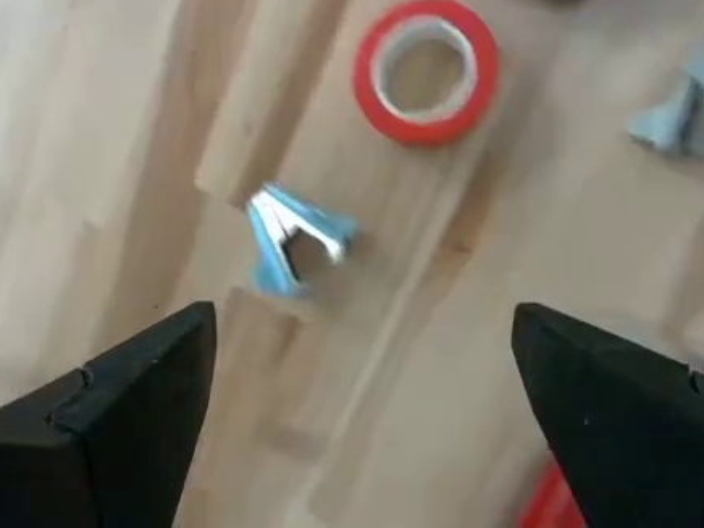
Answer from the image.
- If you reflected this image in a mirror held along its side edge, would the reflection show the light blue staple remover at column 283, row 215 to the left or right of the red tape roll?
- right
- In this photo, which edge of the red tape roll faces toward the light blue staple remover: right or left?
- left
